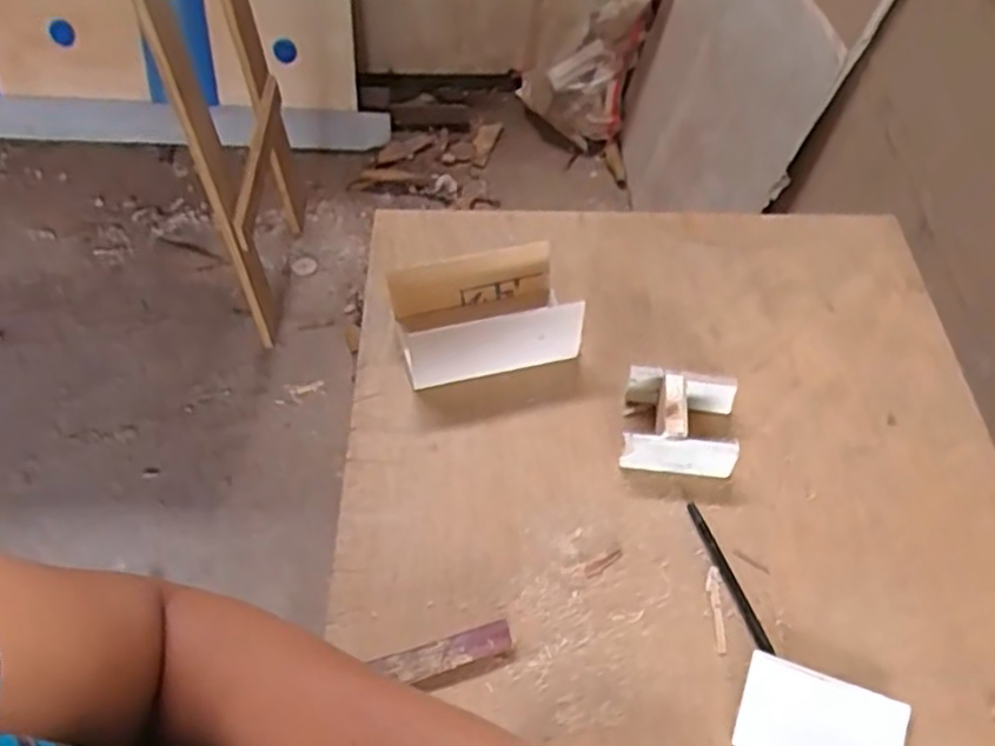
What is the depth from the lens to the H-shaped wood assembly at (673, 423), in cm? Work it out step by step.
Edges: (620, 453), (739, 453)
Actual size across the line of sight ~ 9.4 cm
Size in pixels = 739 - 620 = 119 px
Focal length ~ 770 px
Depth = focal length * actual size / size in pixels = 770 * 9.4 / 119 = 60.8 cm
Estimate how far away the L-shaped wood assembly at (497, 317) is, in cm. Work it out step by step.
Edges: (398, 339), (582, 301)
Actual size across the line of sight ~ 15.8 cm
Size in pixels = sqrt((582 - 398)**2 + (339 - 301)**2) = 188 px
Depth = focal length * actual size / size in pixels = 770 * 15.8 / 188 = 64.7 cm
